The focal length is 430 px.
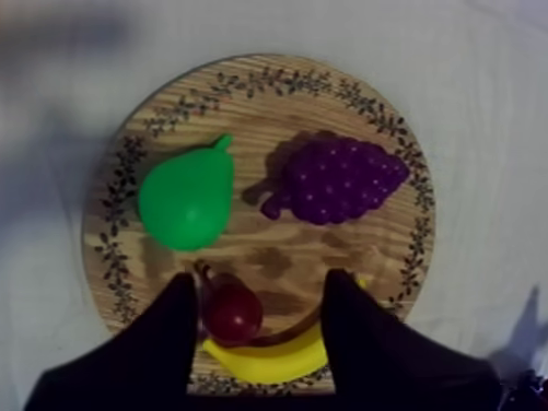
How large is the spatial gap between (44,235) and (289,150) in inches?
8.78

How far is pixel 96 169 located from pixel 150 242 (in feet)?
0.25

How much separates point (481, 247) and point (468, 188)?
0.256ft

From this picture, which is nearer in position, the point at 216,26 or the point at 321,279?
the point at 216,26

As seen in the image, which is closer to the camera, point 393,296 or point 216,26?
point 216,26

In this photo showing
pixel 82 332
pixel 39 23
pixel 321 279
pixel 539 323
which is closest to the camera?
pixel 39 23

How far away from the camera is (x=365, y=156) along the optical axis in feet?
1.11

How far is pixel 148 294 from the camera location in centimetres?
34.7

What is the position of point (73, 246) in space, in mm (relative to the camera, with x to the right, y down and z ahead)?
(-168, 34, 326)

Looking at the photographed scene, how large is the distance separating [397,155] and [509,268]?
25.5 centimetres

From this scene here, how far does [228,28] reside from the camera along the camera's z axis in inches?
13.18

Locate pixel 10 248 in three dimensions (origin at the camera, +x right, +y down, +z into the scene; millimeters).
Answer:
(-224, 37, 308)

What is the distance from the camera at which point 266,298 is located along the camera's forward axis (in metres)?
0.39

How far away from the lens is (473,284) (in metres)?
0.47

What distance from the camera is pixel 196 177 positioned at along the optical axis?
296 mm

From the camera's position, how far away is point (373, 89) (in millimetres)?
375

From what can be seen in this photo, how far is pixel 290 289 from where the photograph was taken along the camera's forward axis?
0.40 metres

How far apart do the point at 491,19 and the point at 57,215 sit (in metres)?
0.51

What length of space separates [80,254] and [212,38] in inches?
8.39

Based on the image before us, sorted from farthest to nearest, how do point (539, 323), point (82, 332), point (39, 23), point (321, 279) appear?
point (539, 323)
point (321, 279)
point (82, 332)
point (39, 23)

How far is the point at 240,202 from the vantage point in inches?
14.31

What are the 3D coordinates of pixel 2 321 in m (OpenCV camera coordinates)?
(-0.244, 0.106, 0.314)
